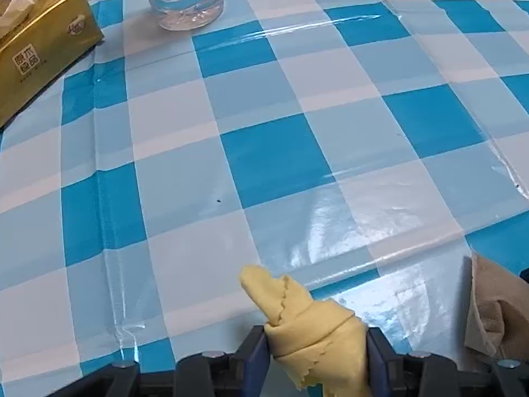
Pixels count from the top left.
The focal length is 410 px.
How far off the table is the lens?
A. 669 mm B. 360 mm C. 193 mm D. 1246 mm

C

